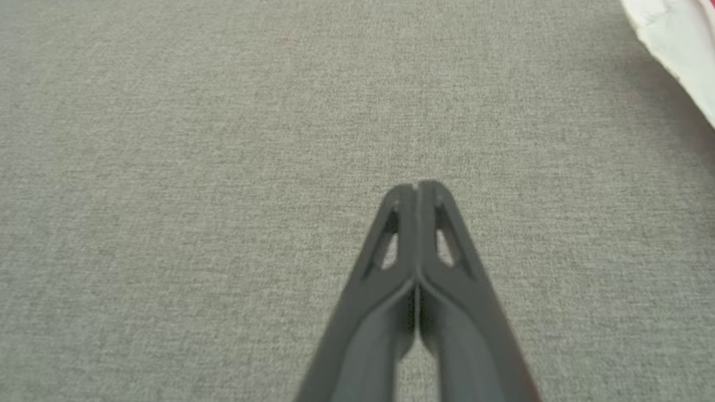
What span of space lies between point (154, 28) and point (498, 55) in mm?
202

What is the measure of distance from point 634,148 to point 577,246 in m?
0.056

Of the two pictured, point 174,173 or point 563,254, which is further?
point 174,173

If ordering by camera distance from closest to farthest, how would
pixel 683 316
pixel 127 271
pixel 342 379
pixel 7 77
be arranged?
pixel 342 379, pixel 683 316, pixel 127 271, pixel 7 77

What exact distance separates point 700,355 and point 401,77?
0.539 ft

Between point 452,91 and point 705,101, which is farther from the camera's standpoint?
point 452,91

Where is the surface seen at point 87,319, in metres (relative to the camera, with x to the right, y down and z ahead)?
(-0.091, 0.039, 0.191)

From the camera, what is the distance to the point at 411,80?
0.819 feet

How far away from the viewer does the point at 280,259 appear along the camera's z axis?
194 millimetres

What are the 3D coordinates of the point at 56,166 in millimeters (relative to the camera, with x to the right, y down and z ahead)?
(-130, -16, 241)

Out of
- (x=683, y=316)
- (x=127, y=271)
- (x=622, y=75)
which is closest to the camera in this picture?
(x=683, y=316)

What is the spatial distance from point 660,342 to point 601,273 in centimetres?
2.7

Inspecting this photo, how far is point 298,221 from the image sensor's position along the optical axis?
20.3cm

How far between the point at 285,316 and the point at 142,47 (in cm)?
20.0

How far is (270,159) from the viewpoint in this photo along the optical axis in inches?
8.89

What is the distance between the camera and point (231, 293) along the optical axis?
0.189 m

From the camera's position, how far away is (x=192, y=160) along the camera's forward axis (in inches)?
9.09

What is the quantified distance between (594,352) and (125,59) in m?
0.269

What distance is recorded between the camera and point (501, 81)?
0.241 m

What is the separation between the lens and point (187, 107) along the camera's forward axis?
0.841ft

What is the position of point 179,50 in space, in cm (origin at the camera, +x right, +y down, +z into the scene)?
(-9.7, -8.3, 29.4)

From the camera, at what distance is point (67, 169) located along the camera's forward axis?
239mm

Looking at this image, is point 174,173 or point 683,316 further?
point 174,173
